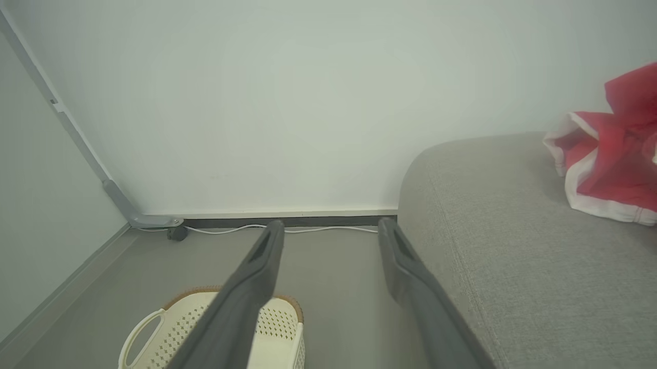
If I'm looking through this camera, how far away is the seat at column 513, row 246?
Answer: 260 mm
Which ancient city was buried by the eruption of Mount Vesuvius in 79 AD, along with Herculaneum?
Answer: Pompeii
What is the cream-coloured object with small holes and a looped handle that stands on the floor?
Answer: A basket
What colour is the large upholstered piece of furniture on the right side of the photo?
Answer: The upholstered piece of furniture is grey.
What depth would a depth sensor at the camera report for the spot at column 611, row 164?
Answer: 240 mm
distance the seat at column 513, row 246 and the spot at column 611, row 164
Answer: 126 mm
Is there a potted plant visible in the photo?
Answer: No, there is no potted plant visible in the photo.
